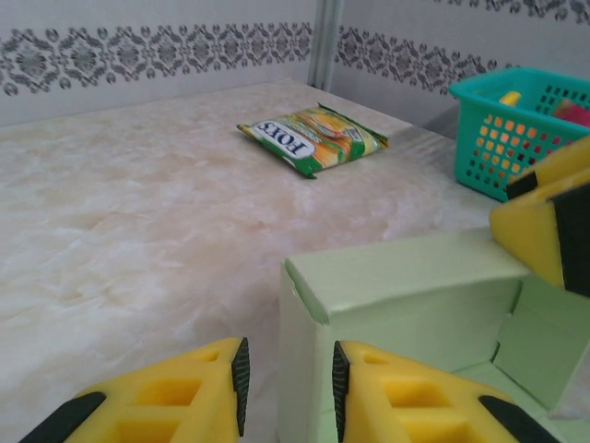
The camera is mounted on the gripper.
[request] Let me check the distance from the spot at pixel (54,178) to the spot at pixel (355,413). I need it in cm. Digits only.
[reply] 38.5
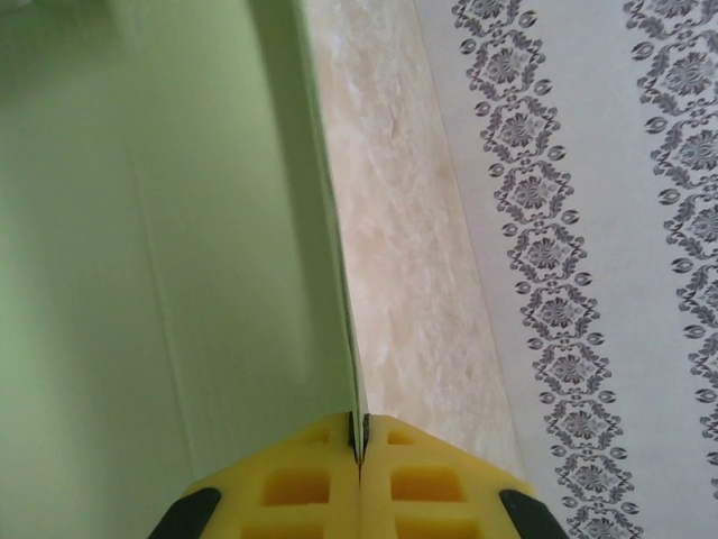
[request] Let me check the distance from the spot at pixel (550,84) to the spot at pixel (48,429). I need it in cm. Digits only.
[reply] 42.7
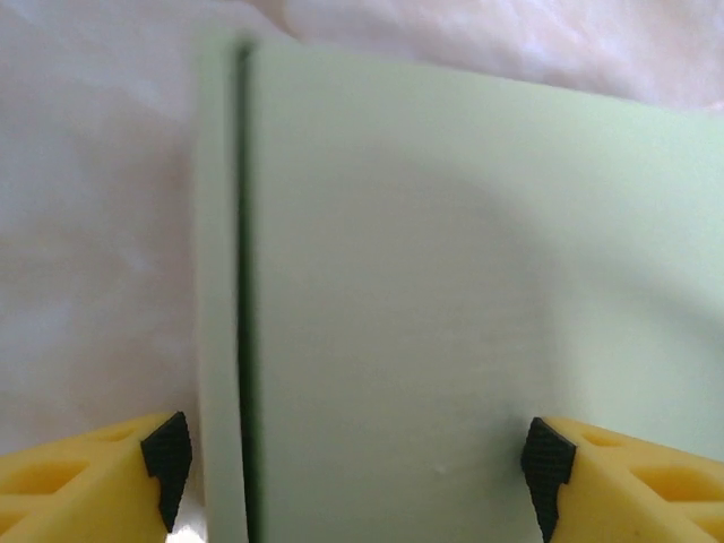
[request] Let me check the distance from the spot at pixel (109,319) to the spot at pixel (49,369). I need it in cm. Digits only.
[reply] 1.5
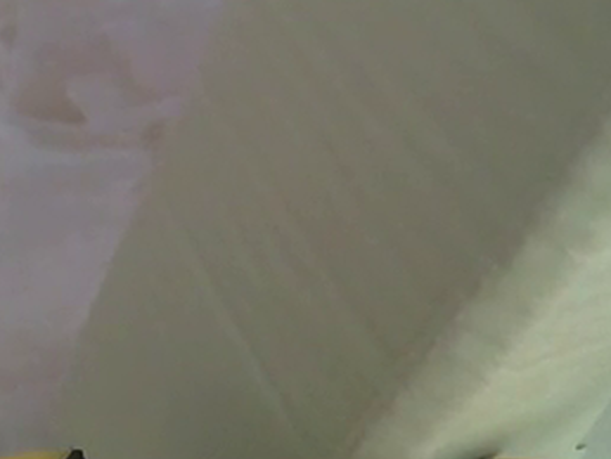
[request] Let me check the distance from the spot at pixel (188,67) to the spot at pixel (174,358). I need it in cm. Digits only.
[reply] 10.7
